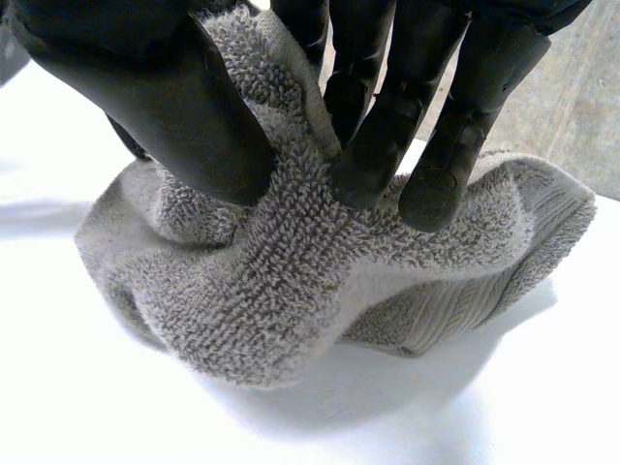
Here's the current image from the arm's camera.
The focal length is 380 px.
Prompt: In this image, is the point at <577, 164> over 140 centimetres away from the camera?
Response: No

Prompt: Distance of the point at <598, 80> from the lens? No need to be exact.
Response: 53 centimetres

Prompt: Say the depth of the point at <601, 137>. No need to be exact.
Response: 54 centimetres

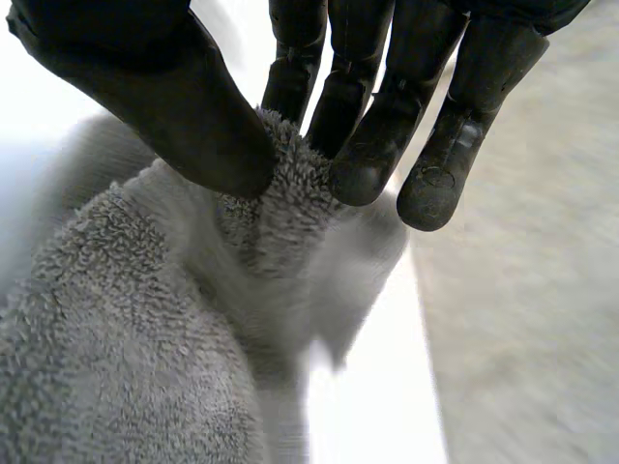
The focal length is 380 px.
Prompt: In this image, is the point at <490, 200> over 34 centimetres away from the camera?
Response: Yes

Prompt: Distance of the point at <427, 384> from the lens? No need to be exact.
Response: 56 centimetres

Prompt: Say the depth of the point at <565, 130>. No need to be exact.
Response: 63 centimetres

